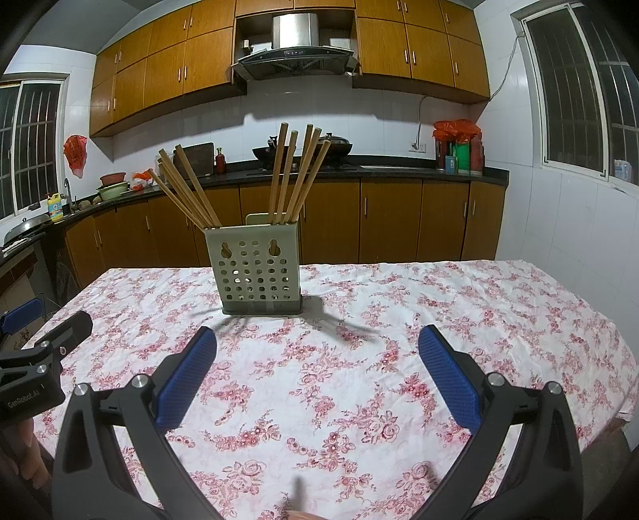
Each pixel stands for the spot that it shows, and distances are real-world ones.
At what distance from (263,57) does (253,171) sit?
0.86 meters

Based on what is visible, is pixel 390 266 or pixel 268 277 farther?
pixel 390 266

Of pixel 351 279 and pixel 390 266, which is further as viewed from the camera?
pixel 390 266

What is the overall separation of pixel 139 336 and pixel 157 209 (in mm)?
1573

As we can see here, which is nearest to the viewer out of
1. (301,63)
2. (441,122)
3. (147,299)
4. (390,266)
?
(147,299)

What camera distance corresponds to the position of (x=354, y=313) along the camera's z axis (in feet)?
1.23

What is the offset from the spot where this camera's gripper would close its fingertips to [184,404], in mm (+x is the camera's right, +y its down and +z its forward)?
(-52, 18, -57)

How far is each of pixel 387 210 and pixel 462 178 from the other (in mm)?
614

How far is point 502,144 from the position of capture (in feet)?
4.45

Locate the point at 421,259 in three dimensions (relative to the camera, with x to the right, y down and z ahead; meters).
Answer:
(0.740, -0.010, 1.659)

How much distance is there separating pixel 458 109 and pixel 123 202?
301.4 cm

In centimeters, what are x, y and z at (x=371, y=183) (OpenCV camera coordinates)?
(33.4, -48.6, 145.5)

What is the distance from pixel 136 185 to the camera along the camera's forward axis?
5.838 ft

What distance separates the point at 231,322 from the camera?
355 millimetres

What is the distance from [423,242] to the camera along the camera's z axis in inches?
63.31

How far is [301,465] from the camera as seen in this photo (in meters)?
0.16

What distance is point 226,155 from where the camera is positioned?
188.5 centimetres

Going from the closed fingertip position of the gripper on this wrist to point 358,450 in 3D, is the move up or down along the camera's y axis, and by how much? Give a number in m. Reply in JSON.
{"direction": "down", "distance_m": 0.134}

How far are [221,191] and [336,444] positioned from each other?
156.8cm

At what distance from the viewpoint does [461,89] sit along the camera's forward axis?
131.6 cm

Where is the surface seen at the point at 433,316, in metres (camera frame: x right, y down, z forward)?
(0.182, 0.088, 0.353)

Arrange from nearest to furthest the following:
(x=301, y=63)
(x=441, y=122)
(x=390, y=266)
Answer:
1. (x=390, y=266)
2. (x=301, y=63)
3. (x=441, y=122)

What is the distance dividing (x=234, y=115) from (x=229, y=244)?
197.6 centimetres

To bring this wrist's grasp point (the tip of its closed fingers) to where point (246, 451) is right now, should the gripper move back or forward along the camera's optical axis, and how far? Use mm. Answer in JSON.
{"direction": "forward", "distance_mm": 39}

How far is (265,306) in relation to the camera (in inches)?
14.62

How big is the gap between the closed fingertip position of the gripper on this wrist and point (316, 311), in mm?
257

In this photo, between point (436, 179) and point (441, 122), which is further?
point (441, 122)
